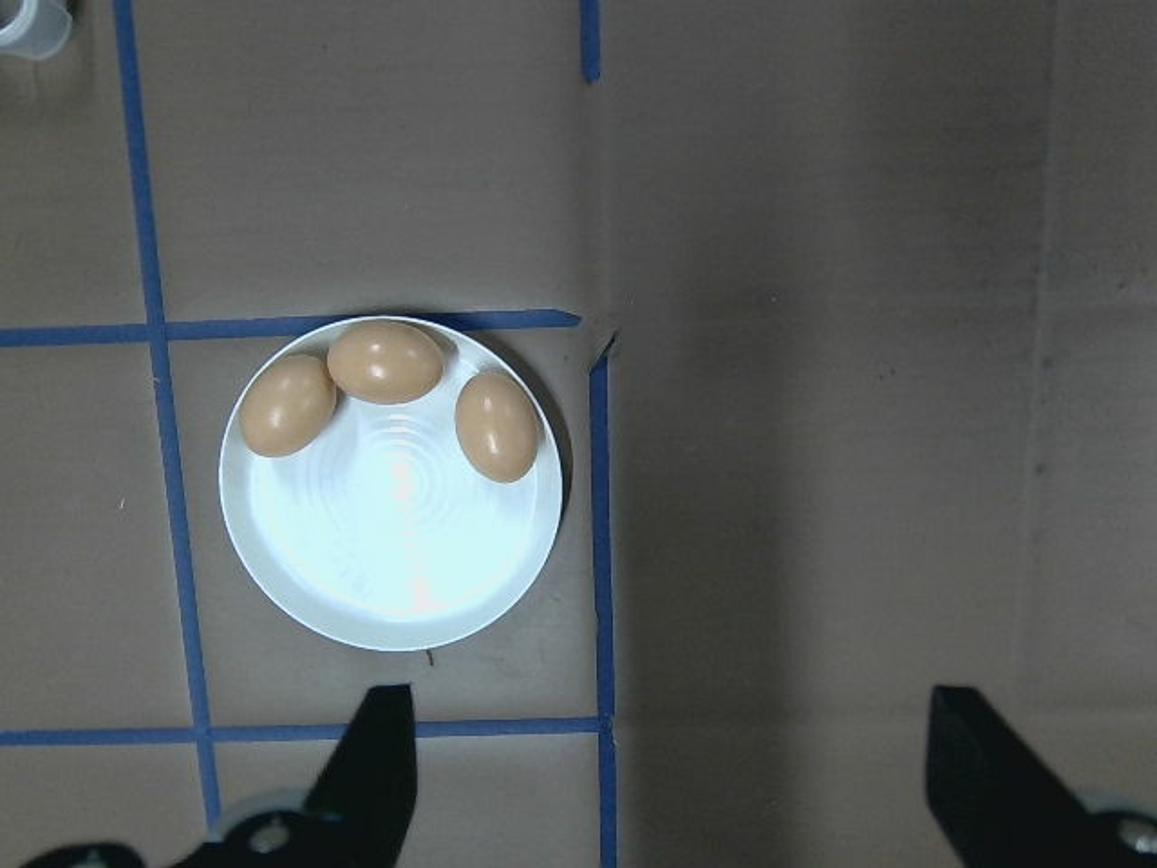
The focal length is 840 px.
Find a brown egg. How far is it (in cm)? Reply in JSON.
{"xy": [496, 420], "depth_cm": 42.6}
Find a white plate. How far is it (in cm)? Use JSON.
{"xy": [371, 532], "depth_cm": 46.9}
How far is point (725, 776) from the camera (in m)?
0.499
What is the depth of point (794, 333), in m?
0.452
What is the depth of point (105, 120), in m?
0.436
